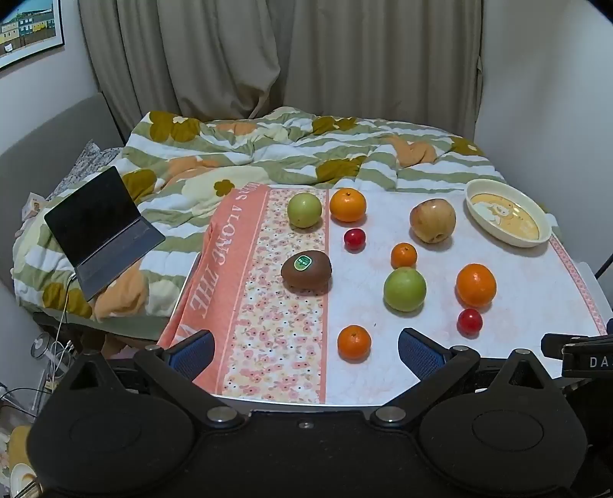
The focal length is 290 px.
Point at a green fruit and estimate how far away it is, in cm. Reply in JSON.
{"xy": [405, 284], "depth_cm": 31.8}
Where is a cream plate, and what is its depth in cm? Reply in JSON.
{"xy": [513, 197], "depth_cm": 49.2}
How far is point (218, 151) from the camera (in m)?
1.02
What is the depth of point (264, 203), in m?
0.50
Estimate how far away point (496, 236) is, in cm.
41.3
